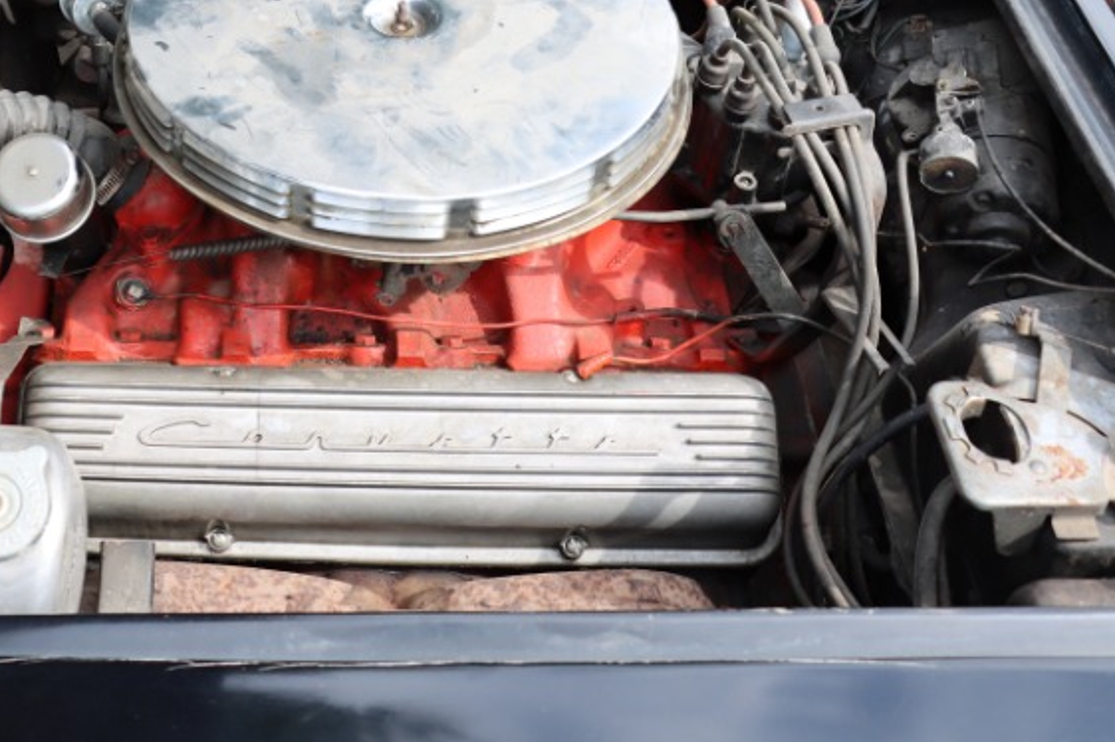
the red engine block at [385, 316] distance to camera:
170 cm.
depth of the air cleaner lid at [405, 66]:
164 cm.
